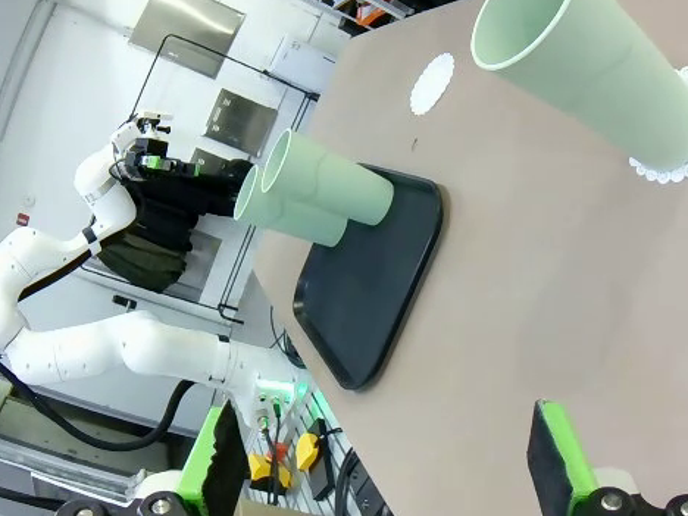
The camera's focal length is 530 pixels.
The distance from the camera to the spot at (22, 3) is 2.9 m.
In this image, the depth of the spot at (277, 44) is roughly 4.2 m.
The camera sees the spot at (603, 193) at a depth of 0.4 m.
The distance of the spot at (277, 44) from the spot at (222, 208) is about 1.4 m.
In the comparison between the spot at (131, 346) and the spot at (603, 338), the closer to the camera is the spot at (603, 338).
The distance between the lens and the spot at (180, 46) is 3.9 m.
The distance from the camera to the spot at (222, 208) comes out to 4.2 m.
